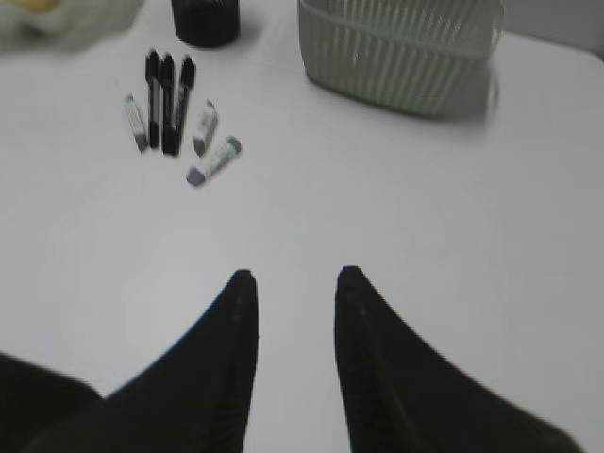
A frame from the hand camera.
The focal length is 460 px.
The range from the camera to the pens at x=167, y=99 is 472 mm.
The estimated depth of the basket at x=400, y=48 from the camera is 438 mm.
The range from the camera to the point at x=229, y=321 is 90 mm.
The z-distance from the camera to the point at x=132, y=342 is 340 mm.
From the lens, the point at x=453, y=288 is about 386 mm away.
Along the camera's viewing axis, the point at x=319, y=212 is 418 mm out.
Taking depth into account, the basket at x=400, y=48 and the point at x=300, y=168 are 147 mm apart.
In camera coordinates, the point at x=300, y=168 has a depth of 447 mm.
